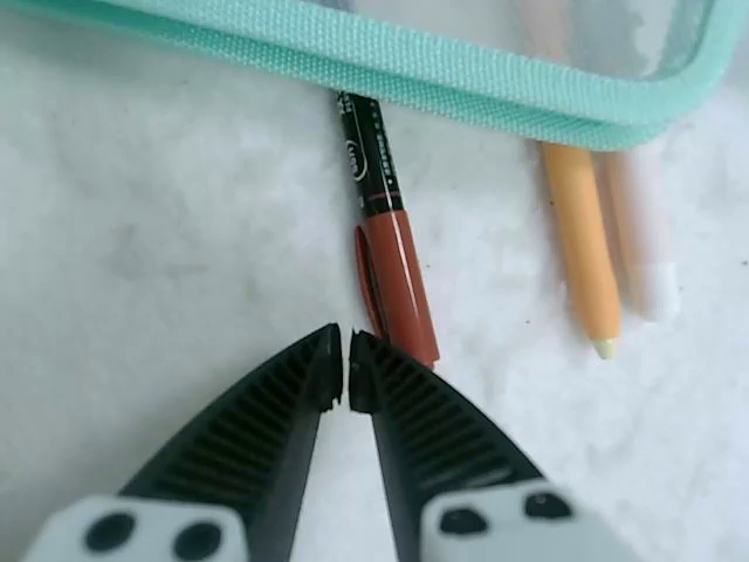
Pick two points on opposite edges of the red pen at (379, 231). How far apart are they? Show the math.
Physical span ≈ 1.7 cm
Edge pixels: (354, 237), (408, 225)
Apparent span = √((408 − 354)² + (237 − 225)²) = 55 px
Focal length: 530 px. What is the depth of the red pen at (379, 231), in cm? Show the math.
Depth = focal length × physical span / apparent span = 530 × 1.7 / 55 = 16.4 cm
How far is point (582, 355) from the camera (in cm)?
18.6
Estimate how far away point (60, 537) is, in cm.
6.9
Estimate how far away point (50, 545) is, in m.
0.068
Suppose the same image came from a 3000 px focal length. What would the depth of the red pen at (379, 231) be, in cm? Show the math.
Depth = focal length × physical span / apparent span = 3000 × 1.7 / 55 = 92.7 cm
